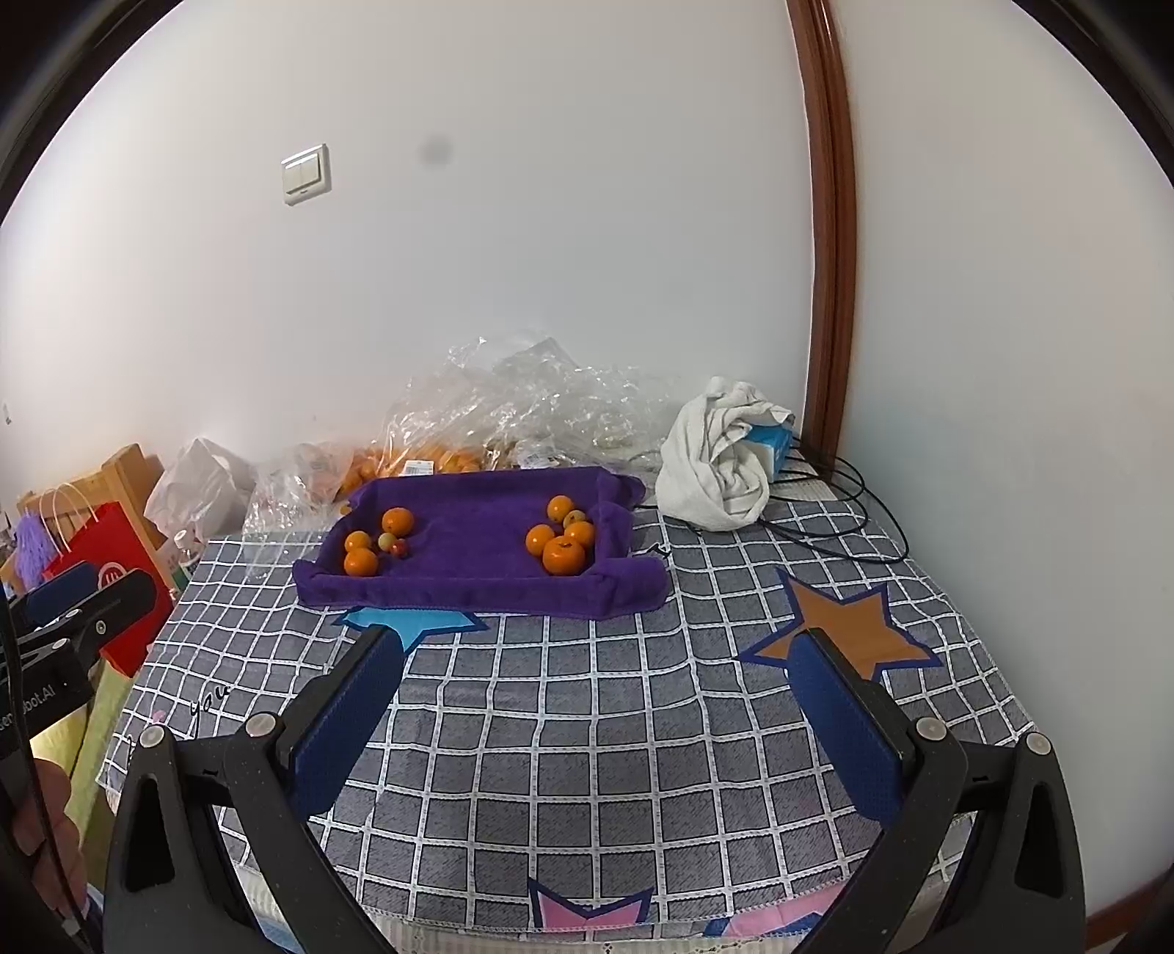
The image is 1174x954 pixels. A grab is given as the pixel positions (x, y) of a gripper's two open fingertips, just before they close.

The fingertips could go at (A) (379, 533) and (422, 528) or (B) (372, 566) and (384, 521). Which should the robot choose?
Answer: A

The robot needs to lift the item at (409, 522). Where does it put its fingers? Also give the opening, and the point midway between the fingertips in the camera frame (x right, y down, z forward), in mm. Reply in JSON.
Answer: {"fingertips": [[380, 555], [418, 520]], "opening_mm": 73, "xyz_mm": [-238, 46, 513]}

